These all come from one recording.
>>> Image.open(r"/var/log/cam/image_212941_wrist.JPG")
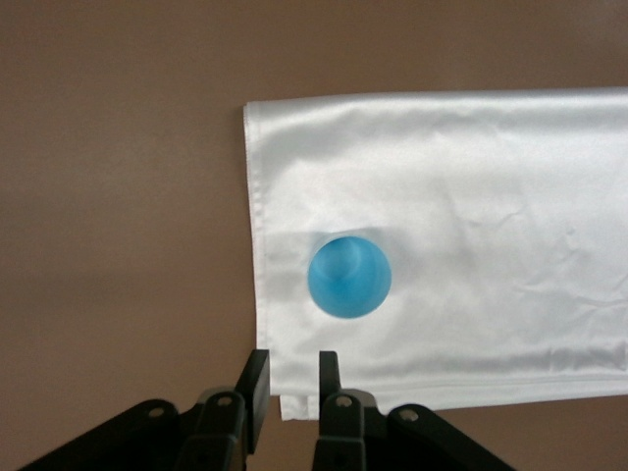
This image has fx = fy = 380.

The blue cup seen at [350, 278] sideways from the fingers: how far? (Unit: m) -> 0.046 meters to the right
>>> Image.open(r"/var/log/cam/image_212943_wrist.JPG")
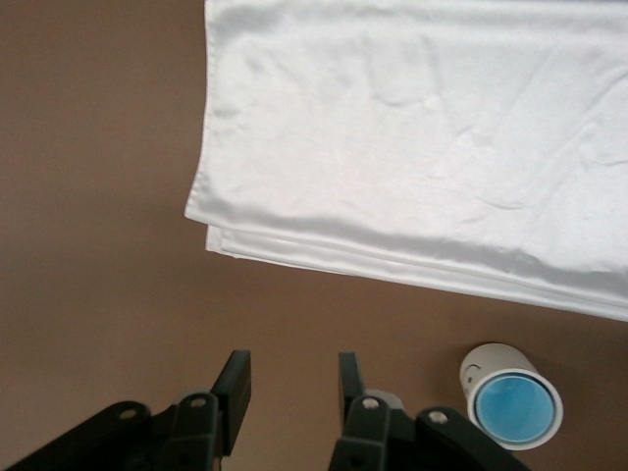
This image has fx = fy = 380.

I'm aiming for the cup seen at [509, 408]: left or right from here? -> right
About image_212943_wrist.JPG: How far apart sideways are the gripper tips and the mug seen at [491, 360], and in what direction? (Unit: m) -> 0.213 meters to the right
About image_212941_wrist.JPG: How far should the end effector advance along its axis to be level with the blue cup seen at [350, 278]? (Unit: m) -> 0.249 meters
